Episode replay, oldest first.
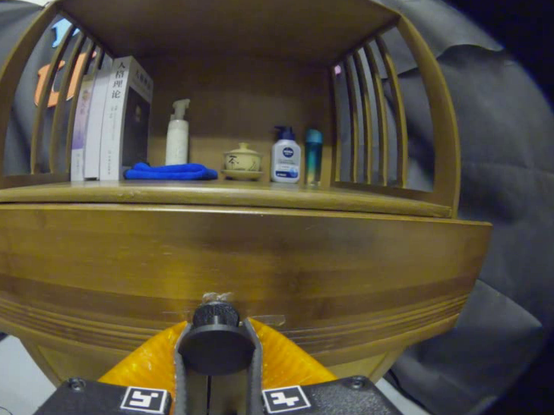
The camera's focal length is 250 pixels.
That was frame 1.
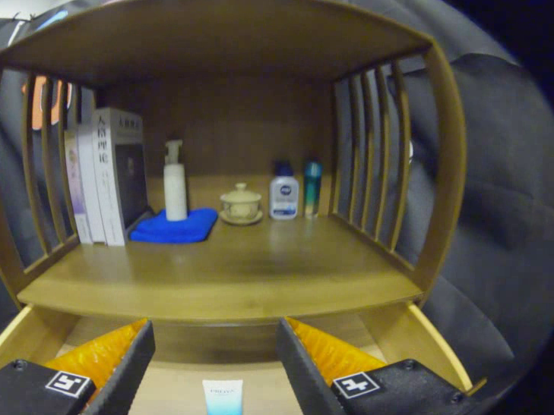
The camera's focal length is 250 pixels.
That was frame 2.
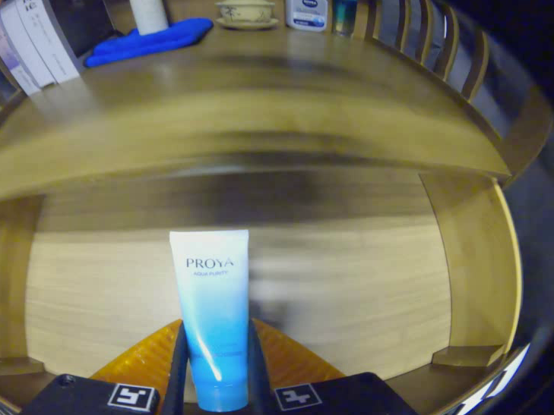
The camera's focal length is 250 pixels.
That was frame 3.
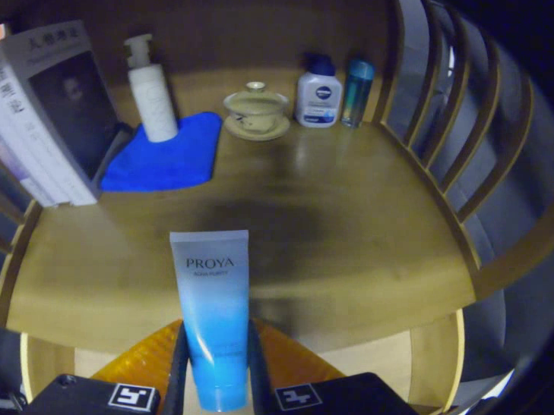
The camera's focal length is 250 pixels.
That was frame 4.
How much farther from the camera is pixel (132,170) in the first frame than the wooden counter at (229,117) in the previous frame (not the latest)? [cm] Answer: 18.5 centimetres
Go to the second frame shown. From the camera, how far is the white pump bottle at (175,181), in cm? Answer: approximately 38.9 centimetres
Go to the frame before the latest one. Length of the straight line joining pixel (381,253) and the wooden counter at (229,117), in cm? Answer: approximately 21.5 centimetres
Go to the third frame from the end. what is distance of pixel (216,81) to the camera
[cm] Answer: approximately 42.5 centimetres
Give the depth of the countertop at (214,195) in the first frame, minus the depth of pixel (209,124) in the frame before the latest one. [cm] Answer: 2.2 centimetres
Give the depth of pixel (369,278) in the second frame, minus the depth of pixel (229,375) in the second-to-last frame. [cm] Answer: 17.7 centimetres
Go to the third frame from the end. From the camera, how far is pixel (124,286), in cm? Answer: approximately 21.3 centimetres
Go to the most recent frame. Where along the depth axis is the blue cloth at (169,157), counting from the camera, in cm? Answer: approximately 25.4 centimetres
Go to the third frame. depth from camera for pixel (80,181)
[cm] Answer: approximately 10.1 centimetres
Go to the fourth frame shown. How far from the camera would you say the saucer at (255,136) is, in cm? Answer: approximately 31.1 centimetres
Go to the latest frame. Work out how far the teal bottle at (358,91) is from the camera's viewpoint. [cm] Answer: approximately 31.2 centimetres
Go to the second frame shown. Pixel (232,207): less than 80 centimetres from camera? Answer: yes
